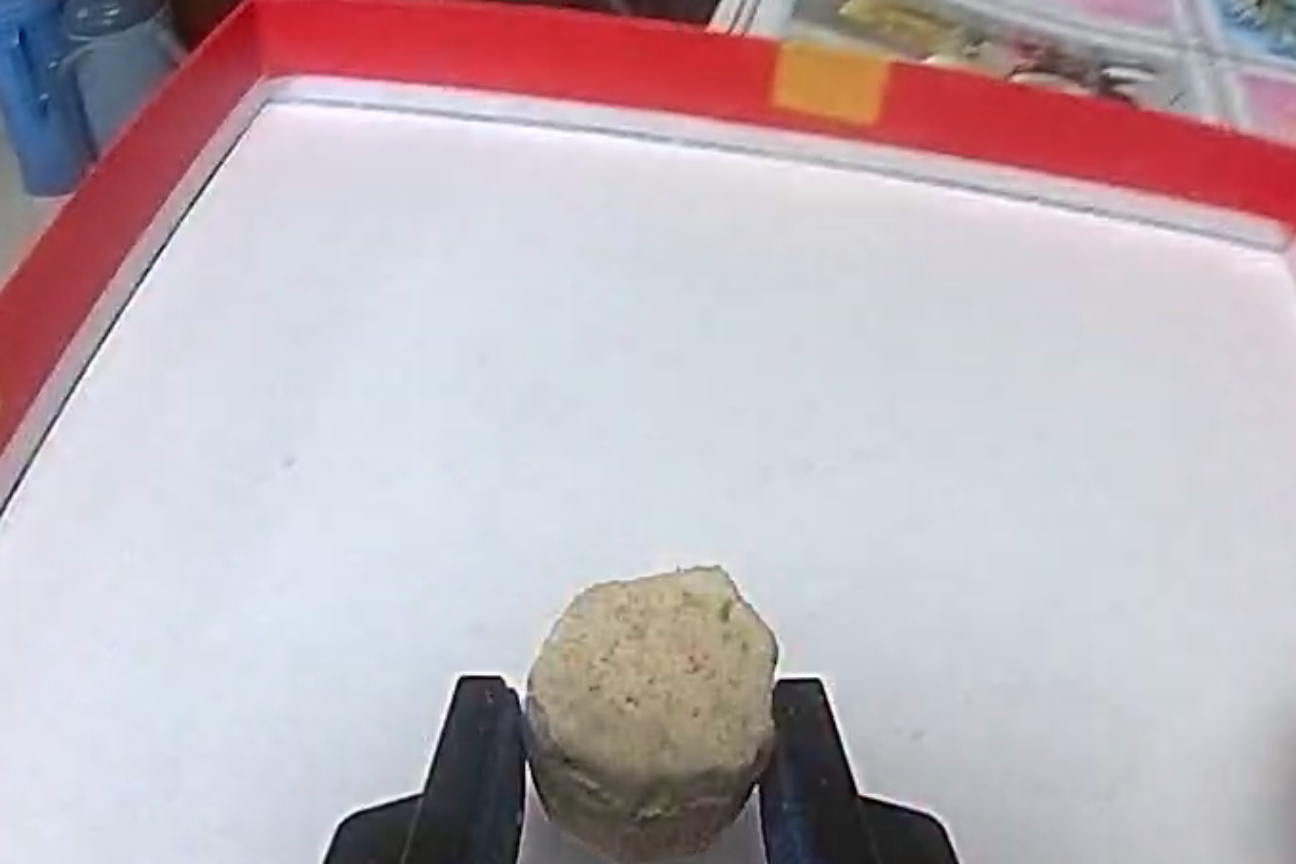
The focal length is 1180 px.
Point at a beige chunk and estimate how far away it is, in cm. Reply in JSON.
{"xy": [648, 686], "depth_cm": 10.8}
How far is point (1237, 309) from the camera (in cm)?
24.0
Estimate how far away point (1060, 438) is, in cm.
20.7
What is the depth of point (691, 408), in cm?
20.5
